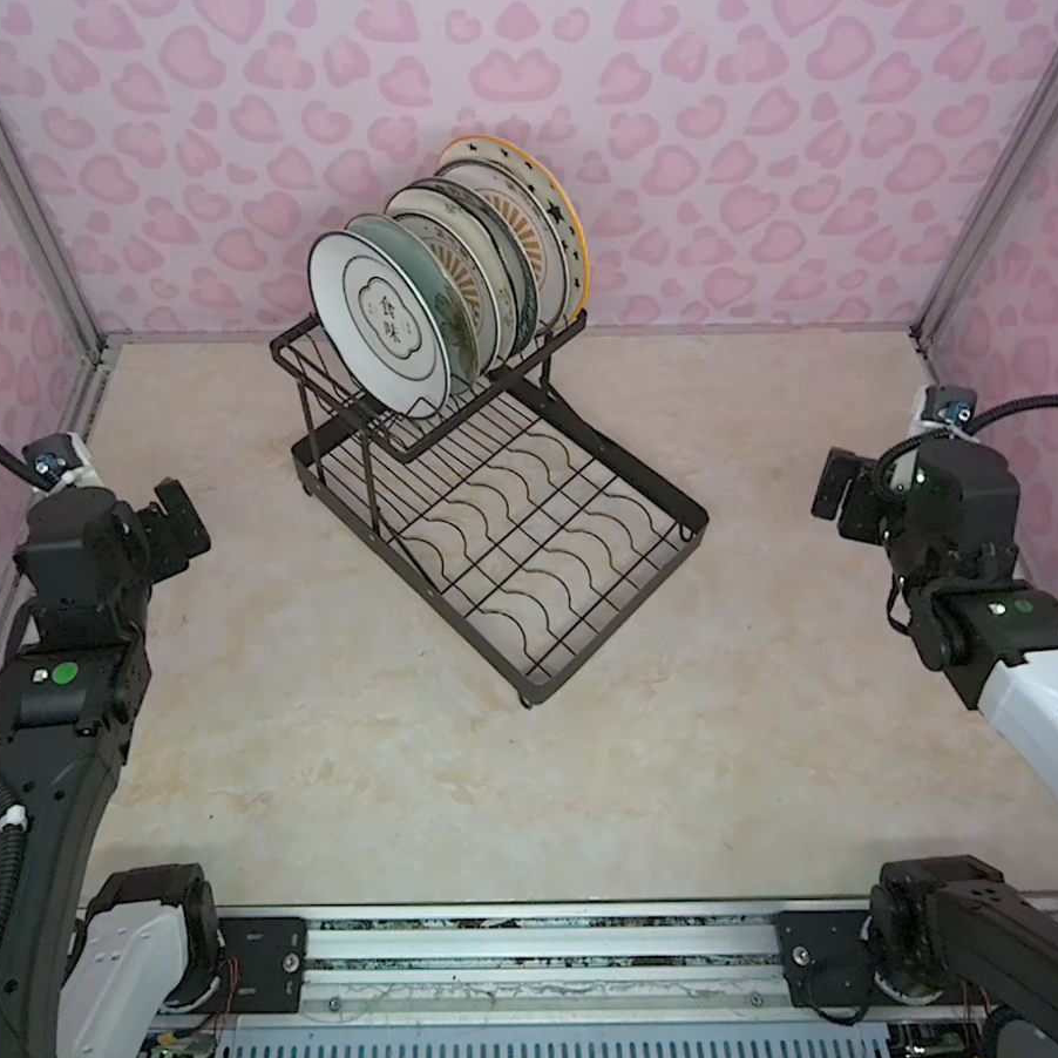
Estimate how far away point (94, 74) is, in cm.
96.9
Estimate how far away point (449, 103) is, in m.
1.002
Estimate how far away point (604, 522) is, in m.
1.023
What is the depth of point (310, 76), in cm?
98.2
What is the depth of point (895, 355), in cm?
121.4
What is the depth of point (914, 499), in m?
0.626
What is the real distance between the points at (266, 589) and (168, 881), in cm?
35.3
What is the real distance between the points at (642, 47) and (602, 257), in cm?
28.9
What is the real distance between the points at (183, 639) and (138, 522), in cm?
30.5
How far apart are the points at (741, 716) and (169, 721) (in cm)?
58.2
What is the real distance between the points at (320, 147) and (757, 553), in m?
0.699
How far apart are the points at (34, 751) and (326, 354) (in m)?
0.480
